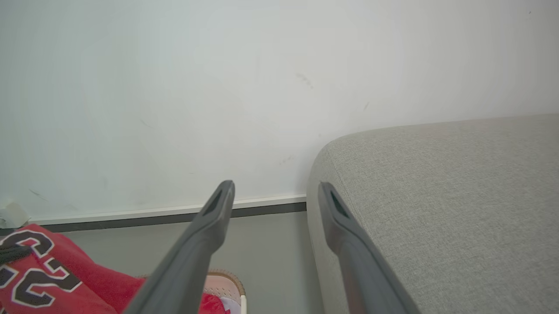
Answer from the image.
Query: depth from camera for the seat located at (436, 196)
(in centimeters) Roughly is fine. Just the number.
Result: 25
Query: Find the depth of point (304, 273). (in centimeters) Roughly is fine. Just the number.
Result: 57
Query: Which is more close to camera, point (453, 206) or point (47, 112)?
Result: point (453, 206)
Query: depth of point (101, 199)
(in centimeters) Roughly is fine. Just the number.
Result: 69
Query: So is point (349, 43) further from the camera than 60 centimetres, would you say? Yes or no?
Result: No
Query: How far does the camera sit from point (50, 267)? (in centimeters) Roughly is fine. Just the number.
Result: 23
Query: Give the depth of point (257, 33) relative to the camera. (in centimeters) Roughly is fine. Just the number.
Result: 46
